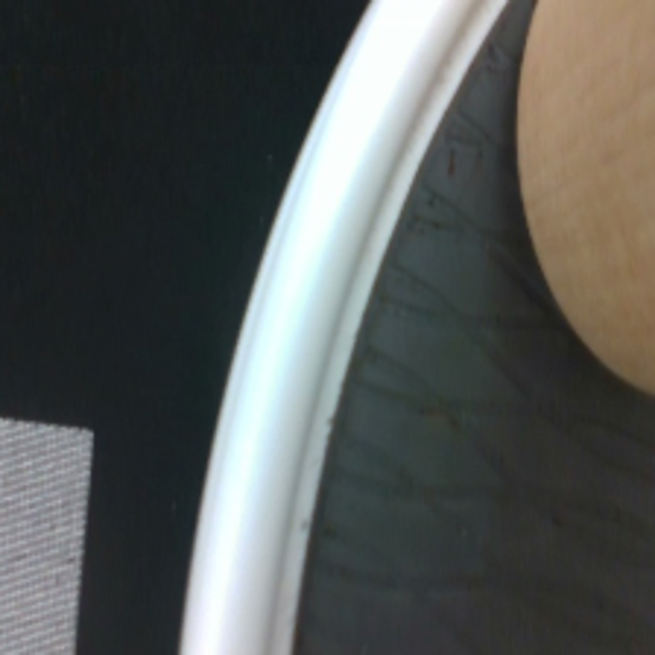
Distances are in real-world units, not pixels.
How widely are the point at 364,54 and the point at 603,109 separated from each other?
46 millimetres

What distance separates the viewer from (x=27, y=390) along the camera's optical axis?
293 millimetres

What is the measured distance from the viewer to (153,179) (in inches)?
11.80

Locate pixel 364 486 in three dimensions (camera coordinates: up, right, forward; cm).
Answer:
(-1.8, 0.4, 12.0)

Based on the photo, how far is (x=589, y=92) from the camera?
8.6 cm

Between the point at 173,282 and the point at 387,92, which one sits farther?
the point at 173,282

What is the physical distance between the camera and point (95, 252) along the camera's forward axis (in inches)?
11.69

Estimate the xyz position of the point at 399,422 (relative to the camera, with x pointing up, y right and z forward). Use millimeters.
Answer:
(-11, 10, 121)

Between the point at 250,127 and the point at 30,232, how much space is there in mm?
94

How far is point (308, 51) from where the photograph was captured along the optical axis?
1.001ft

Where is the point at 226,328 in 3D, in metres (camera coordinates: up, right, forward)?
(0.000, -0.046, 0.297)

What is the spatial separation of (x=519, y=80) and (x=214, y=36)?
20.7 centimetres

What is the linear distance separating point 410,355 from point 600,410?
0.109ft

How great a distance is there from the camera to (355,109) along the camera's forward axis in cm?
11.7

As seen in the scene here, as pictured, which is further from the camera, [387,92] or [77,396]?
[77,396]

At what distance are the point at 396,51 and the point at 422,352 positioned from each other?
0.03 m

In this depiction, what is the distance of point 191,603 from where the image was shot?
115mm

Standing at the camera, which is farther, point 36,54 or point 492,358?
point 36,54

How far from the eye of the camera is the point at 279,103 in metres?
0.30

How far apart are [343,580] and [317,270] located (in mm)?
34

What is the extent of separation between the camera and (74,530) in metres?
0.29
